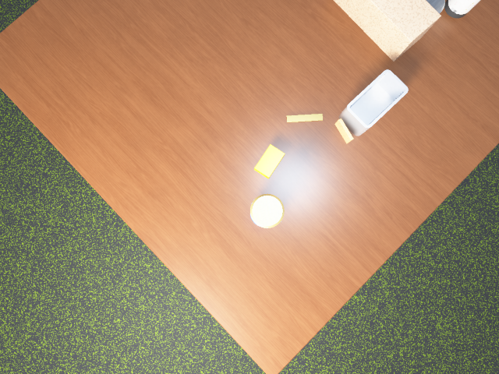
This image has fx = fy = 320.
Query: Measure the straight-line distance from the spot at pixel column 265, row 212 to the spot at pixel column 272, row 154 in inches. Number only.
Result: 7
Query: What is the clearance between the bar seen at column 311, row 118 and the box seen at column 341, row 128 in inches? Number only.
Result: 1
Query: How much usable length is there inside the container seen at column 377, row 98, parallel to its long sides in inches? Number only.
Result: 5
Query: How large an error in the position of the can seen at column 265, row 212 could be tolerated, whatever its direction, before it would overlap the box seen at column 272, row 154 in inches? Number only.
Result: 2
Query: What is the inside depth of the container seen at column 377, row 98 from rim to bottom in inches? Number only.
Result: 2
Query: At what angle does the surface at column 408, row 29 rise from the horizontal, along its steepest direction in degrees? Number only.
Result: 0
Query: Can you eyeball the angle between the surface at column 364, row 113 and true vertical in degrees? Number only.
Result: 90
